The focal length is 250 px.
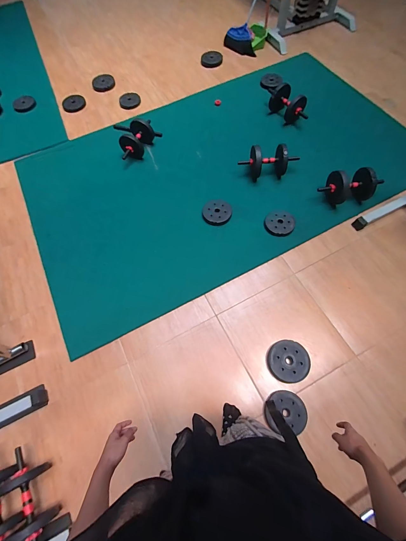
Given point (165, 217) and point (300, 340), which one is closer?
point (300, 340)

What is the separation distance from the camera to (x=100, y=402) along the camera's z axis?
115.6 cm

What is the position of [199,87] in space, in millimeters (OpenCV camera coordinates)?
(-33, -1520, 2090)

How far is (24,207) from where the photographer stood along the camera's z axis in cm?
156.1

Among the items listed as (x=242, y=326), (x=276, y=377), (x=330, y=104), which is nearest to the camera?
(x=276, y=377)

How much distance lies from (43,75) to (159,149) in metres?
1.270

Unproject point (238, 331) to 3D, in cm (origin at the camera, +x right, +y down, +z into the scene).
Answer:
(17.9, 30.6, 125.9)

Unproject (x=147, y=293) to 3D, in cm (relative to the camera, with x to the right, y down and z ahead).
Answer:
(-29.4, 12.2, 133.4)

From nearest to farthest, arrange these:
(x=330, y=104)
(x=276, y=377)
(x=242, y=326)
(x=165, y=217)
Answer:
(x=276, y=377)
(x=242, y=326)
(x=165, y=217)
(x=330, y=104)

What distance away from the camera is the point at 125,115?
191.7 centimetres

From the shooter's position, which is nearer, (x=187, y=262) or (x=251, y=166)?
(x=187, y=262)

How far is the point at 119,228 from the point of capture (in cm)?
143.4

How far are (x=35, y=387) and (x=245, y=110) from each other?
7.084 ft

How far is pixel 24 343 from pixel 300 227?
5.133 feet

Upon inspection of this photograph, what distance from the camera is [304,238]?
1435 millimetres

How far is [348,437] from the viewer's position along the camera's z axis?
52.7 centimetres

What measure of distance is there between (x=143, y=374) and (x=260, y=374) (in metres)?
0.552

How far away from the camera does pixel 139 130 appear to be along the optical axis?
1.676m

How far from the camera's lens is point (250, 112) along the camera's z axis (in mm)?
1864

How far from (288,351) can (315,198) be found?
904 mm

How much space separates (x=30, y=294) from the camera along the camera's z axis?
1.365 metres

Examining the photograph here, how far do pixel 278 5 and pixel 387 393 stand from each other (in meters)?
2.817

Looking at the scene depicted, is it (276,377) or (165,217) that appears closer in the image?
(276,377)
